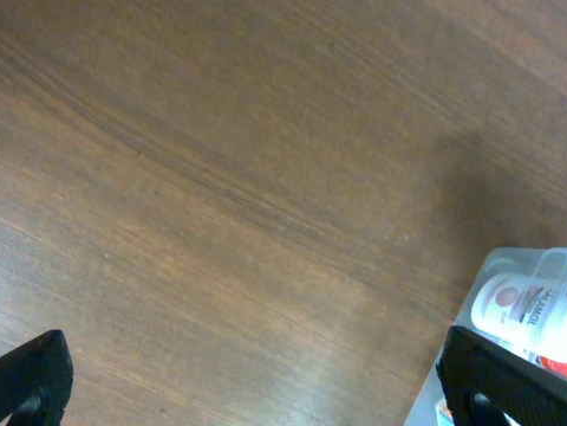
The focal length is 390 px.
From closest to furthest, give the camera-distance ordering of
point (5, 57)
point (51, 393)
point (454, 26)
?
point (51, 393)
point (5, 57)
point (454, 26)

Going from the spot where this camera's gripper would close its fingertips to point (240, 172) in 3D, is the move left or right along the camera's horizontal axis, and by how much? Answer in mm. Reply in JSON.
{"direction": "left", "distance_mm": 33}

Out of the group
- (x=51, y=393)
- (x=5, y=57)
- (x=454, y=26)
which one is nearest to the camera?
(x=51, y=393)

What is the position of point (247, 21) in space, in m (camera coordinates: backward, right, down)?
(-0.355, -0.034, -0.178)

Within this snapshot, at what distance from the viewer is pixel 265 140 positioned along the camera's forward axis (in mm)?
355

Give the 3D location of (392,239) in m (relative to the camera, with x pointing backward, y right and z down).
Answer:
(-0.378, 0.105, 0.026)

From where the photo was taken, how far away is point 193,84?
343 millimetres

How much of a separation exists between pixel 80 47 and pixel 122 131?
82mm

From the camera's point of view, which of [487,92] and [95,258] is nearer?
[95,258]

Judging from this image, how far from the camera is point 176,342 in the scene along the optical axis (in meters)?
0.334

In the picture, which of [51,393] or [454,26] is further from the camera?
[454,26]

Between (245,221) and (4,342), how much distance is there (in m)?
0.228

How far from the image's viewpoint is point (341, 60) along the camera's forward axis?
37.2cm

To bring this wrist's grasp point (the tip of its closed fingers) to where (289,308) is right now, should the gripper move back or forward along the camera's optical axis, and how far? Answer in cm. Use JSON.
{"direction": "forward", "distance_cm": 26.1}

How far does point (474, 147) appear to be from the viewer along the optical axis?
1.304ft

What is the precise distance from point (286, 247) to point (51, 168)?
0.714 feet

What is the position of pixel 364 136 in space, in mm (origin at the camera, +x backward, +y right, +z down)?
(-375, 77, -73)

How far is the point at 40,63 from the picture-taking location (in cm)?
31.7

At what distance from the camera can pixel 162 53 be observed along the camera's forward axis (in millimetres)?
339

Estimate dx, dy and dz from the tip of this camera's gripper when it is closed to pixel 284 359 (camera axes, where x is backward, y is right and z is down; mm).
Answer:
(-259, 7, 101)

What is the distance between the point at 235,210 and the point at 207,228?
31mm

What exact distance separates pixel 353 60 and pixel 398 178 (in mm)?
121

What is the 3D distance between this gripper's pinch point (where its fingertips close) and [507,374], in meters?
0.053

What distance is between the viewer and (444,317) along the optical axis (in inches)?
15.22

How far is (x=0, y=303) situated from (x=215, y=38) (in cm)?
29.7

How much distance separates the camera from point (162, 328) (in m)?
0.332

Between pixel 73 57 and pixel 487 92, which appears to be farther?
pixel 487 92
